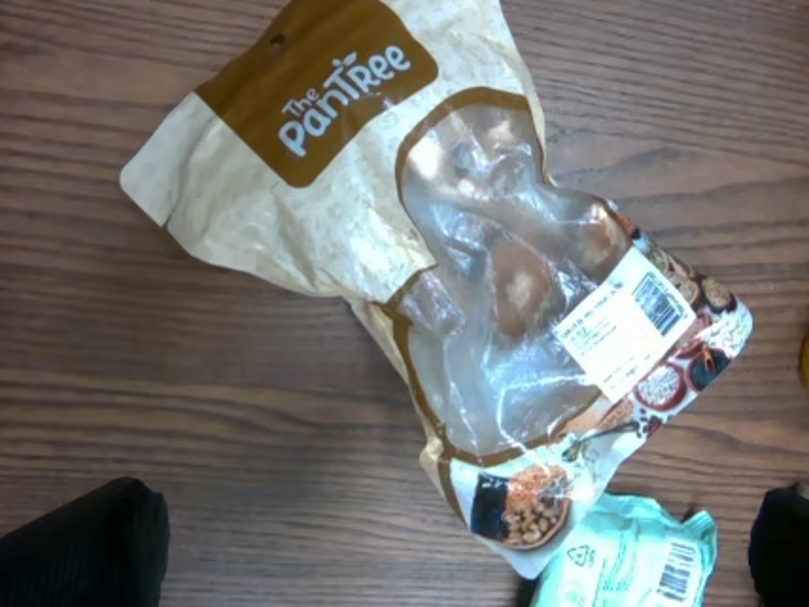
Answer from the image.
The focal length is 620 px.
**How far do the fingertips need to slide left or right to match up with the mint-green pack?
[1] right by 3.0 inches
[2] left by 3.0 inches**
[1]

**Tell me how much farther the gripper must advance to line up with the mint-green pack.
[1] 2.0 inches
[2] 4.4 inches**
[2]

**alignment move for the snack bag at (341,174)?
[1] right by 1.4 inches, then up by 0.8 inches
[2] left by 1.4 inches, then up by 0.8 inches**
[2]

